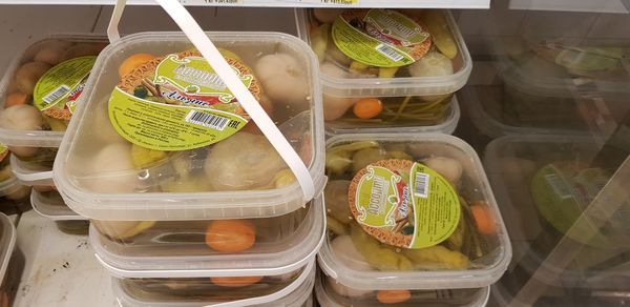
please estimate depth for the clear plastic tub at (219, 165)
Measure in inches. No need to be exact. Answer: It's 26 in away.
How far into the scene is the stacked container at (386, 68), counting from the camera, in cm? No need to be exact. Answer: Estimated at 82 cm.
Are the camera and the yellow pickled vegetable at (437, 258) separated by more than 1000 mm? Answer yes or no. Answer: No
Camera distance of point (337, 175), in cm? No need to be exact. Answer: That's 84 cm.
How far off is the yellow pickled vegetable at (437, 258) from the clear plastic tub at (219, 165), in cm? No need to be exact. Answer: The distance is about 23 cm.
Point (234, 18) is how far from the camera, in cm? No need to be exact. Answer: Maybe 105 cm.
